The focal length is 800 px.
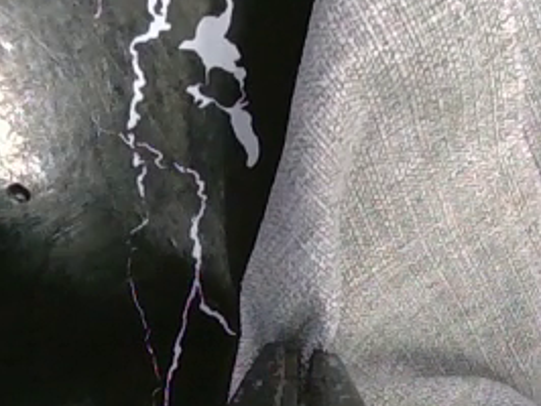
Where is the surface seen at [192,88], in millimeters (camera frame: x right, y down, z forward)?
(-13, -19, 134)

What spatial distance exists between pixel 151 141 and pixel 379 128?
0.129 ft

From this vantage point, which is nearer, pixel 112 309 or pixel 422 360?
pixel 112 309

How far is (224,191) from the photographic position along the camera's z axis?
141mm

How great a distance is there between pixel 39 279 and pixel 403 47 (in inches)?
2.79

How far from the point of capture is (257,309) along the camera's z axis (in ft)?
0.459

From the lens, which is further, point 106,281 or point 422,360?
point 422,360

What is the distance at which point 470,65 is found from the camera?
14.3cm

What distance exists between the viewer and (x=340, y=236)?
0.462 ft

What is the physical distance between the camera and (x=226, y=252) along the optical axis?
0.470 feet

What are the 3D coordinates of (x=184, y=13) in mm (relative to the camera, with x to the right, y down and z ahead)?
(-14, -30, 131)

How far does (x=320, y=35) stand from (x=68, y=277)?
56 mm

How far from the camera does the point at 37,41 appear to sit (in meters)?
0.120

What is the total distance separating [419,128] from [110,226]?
0.188ft

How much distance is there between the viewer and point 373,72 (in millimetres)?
134

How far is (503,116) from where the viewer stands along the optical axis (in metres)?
0.151

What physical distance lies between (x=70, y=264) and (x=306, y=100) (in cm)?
4.7

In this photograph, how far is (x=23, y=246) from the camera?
124 mm

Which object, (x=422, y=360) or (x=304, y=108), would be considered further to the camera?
(x=422, y=360)

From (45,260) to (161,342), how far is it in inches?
1.02

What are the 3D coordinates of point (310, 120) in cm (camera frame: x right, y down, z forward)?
(0.7, -1.3, 13.2)
